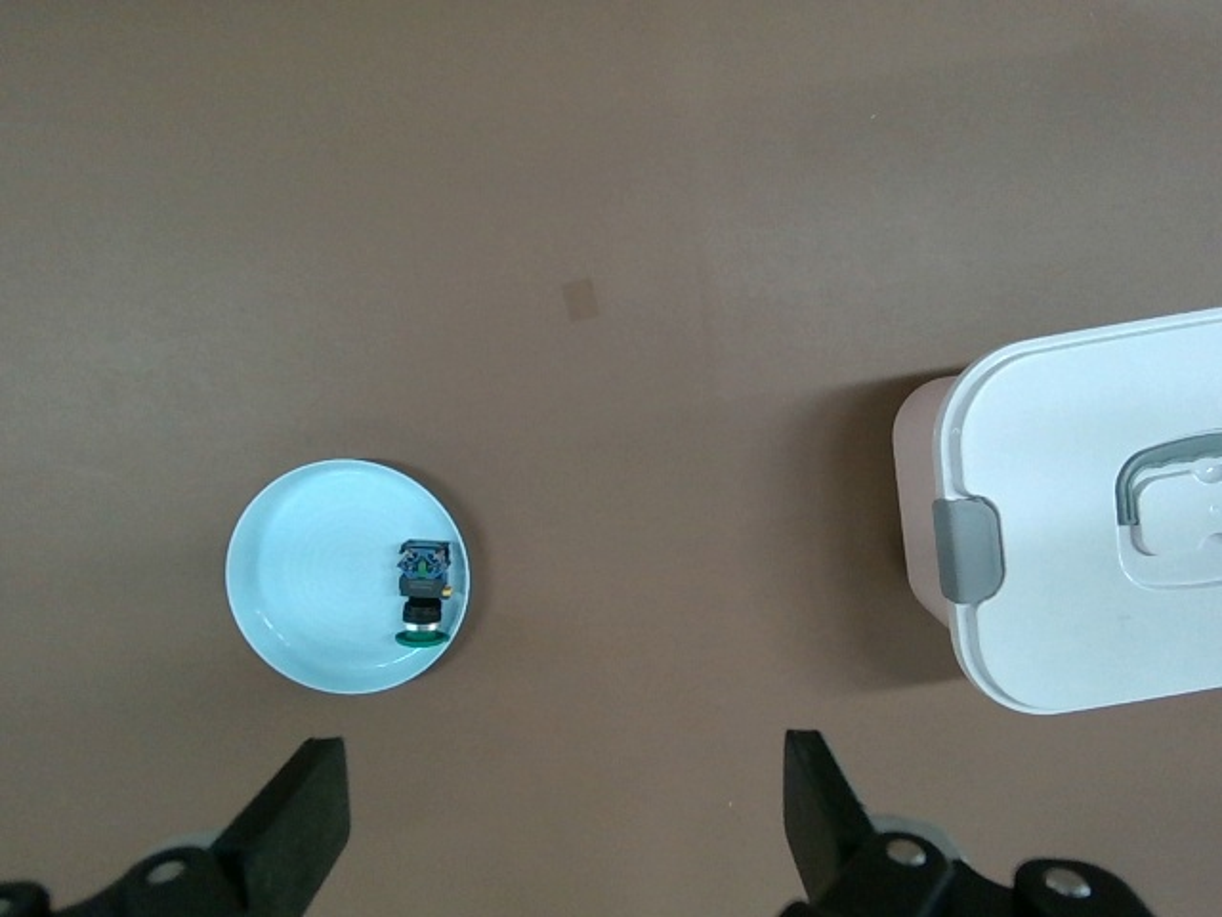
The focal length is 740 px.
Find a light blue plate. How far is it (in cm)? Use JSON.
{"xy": [312, 577], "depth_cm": 58.1}
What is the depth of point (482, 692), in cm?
60.0
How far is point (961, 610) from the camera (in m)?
0.461
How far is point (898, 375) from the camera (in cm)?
58.9
